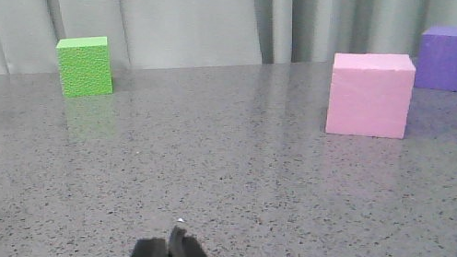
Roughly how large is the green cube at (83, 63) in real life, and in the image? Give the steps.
Actual span ≈ 7.1 cm
Edge pixels: (81, 38), (87, 94)
Apparent span = √((87 - 81)² + (94 - 38)²) = 56 px
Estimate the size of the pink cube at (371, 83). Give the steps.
Actual span ≈ 7.6 cm
Edge pixels: (368, 136), (373, 54)
Apparent span = √((373 - 368)² + (136 - 54)²) = 82 px
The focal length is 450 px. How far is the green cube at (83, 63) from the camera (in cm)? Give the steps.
Depth = focal length × actual span / apparent span = 450 × 7.1 / 56 = 57.1 cm
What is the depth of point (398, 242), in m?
0.26
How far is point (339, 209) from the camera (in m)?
0.29
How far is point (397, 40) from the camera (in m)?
0.66
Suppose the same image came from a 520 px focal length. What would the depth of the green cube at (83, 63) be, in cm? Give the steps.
Depth = focal length × actual span / apparent span = 520 × 7.1 / 56 = 65.9 cm
